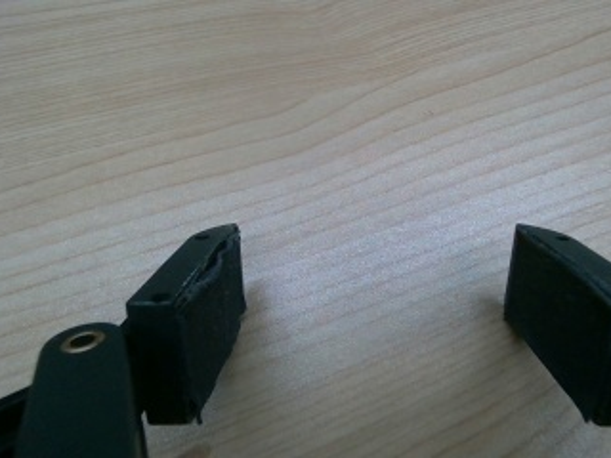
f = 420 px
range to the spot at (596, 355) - 60 millimetres
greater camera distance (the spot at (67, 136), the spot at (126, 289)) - the spot at (67, 136)
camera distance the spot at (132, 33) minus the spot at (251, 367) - 66 millimetres
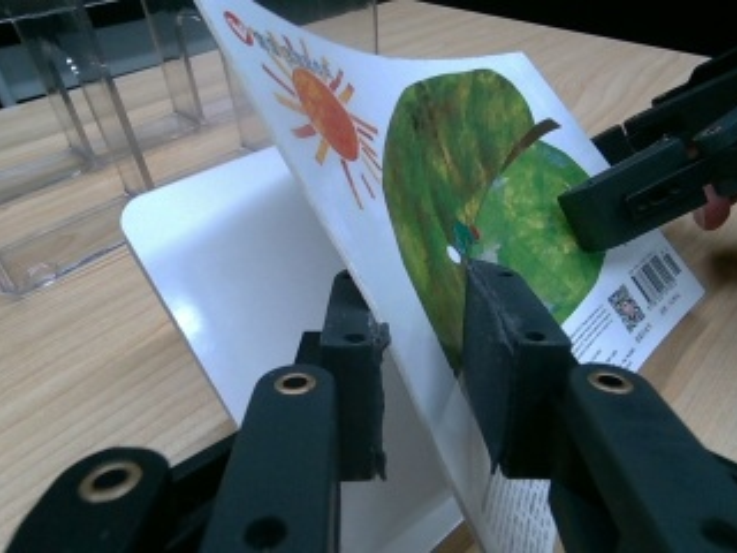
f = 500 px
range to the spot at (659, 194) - 162 millimetres
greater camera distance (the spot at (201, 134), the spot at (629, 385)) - the spot at (201, 134)
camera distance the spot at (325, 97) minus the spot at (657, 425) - 50 millimetres
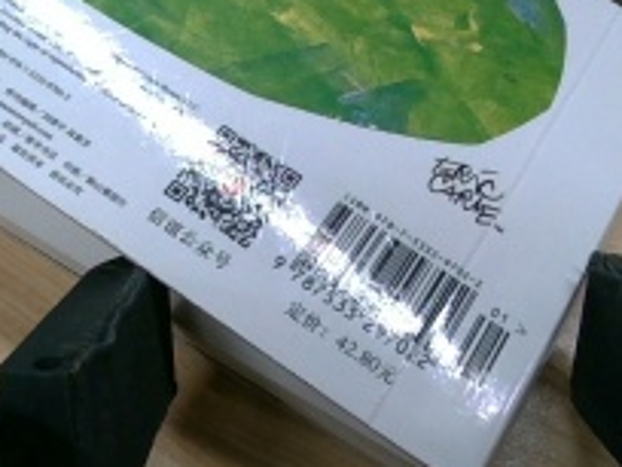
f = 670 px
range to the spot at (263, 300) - 82 millimetres
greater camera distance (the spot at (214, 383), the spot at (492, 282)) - the spot at (214, 383)
